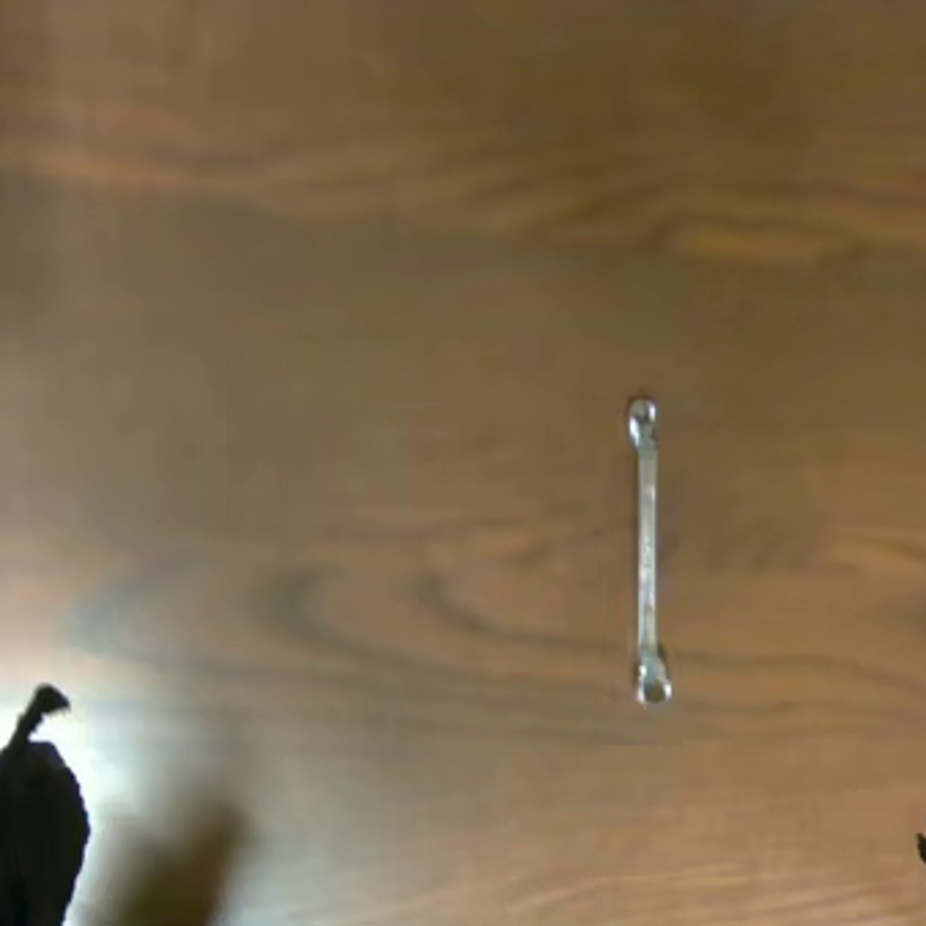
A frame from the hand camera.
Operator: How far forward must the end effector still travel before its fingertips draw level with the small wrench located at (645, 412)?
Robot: 15.4 inches from the fingertips.
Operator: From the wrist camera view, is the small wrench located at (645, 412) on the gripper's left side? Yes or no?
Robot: no
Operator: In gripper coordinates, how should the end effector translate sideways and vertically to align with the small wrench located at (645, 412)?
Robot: It's 3.1 inches right and 3.7 inches down.
